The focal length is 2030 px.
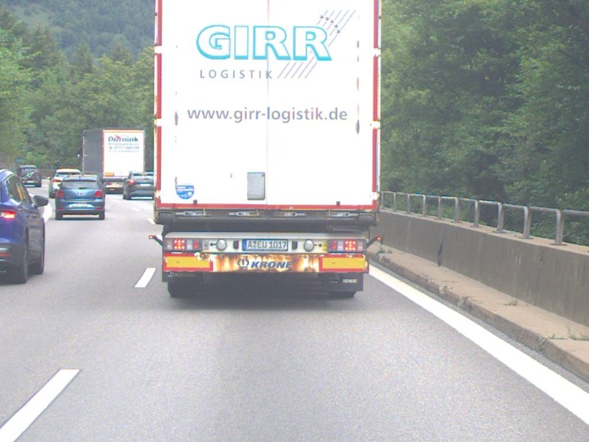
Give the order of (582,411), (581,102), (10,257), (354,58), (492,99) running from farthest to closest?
(492,99) → (581,102) → (10,257) → (354,58) → (582,411)

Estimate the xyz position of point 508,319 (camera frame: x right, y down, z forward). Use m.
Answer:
(2.32, 1.06, 21.97)

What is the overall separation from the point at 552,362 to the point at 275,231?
900cm

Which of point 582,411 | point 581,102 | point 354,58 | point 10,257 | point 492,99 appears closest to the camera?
point 582,411

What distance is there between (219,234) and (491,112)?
38772mm

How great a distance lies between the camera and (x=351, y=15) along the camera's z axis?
22.1m

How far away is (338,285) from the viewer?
23995mm

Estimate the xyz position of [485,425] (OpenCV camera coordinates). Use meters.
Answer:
(1.21, 1.28, 12.81)

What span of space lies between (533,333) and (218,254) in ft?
14.6

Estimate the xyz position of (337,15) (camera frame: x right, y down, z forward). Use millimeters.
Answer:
(474, -2225, 22105)

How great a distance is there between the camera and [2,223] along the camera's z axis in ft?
88.3

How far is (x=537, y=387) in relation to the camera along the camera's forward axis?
1492 centimetres

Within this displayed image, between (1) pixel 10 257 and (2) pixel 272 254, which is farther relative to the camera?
(1) pixel 10 257

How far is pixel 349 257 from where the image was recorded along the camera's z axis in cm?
2226

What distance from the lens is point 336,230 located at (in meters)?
22.6

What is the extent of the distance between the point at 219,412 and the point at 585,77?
120 ft

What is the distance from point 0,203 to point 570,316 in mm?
8778

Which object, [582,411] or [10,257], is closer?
[582,411]

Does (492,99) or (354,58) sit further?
(492,99)

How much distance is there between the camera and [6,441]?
38.1 ft

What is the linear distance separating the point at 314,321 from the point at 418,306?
2.83m

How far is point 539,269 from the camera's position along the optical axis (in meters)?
24.1

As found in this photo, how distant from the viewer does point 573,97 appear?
49.3 meters
